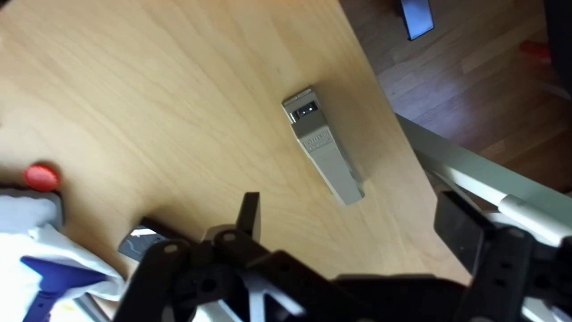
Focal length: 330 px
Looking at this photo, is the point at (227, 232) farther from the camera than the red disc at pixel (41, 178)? No
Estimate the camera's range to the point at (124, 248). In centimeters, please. 38.5cm
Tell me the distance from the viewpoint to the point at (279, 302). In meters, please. 0.087m
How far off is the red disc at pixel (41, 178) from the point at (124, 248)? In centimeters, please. 11.6cm
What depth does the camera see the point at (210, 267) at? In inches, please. 4.4in
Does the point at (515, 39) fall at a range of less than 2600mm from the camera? Yes
